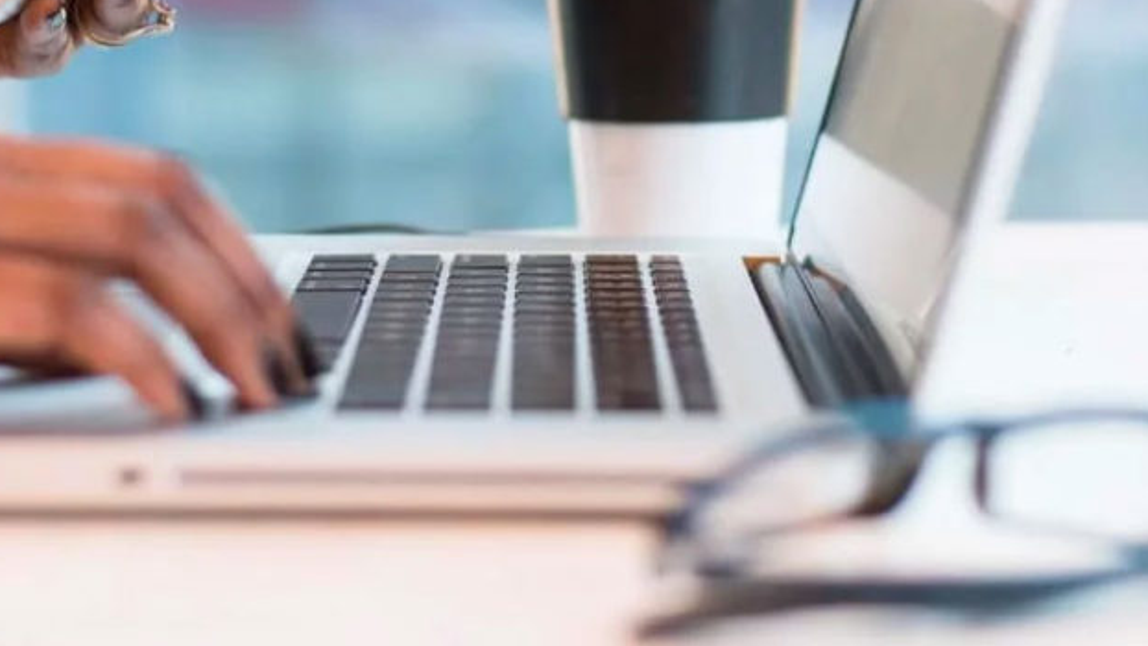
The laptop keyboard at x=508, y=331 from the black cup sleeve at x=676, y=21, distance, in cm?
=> They're about 24.4 centimetres apart.
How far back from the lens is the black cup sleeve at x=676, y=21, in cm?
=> I'd say 94.9 centimetres.
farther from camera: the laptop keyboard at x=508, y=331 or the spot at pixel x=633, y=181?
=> The spot at pixel x=633, y=181 is further.
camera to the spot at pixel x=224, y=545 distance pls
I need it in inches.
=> About 24.5 inches.
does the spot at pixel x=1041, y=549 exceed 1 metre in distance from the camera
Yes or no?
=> No.
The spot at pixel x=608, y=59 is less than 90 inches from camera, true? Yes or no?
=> Yes.
